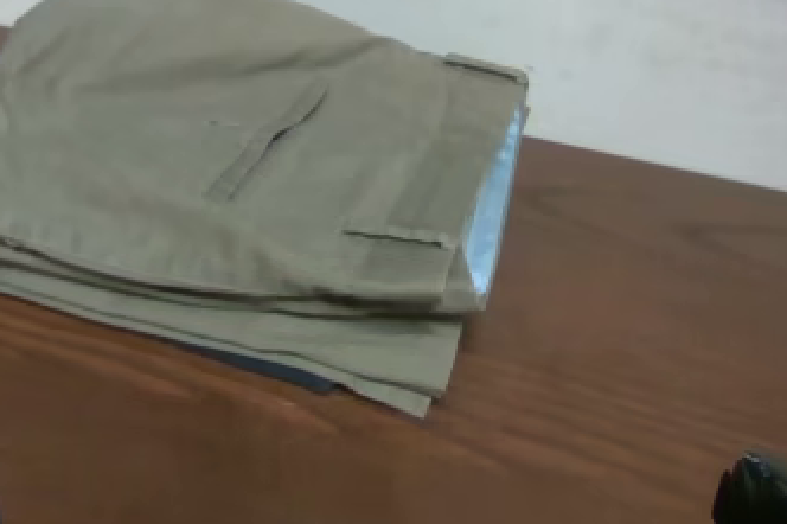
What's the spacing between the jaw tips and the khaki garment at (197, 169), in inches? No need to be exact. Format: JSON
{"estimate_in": 11}

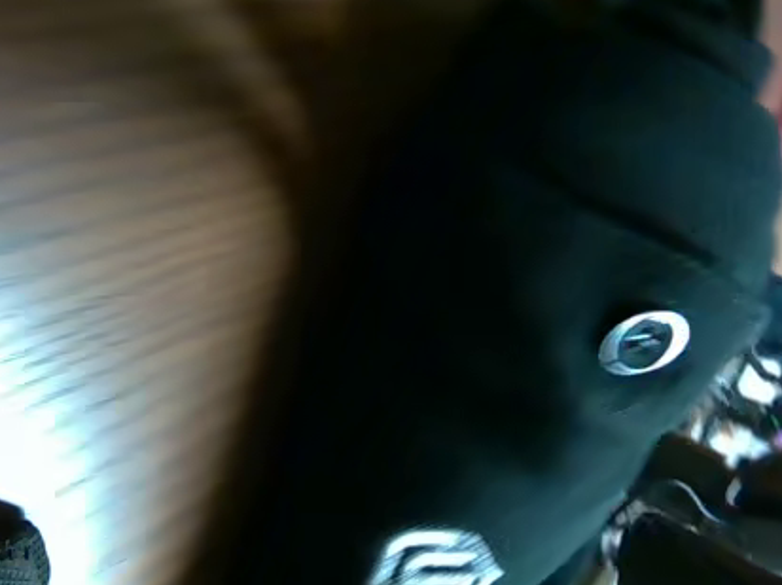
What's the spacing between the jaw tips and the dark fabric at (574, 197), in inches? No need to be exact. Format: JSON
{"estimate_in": 3}

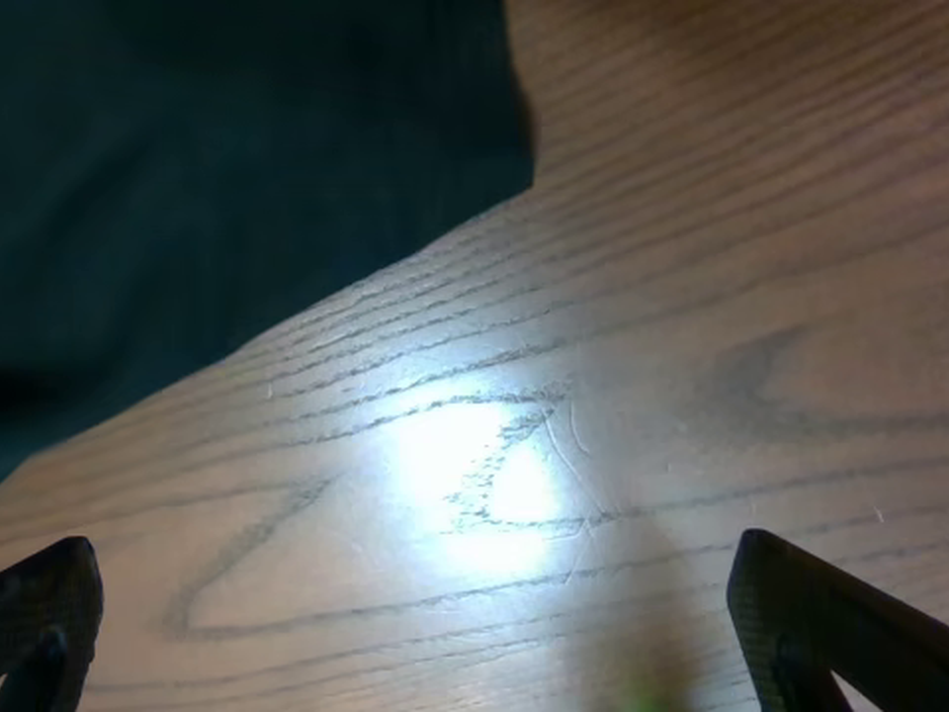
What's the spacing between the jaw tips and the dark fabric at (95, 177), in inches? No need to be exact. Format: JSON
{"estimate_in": 7}

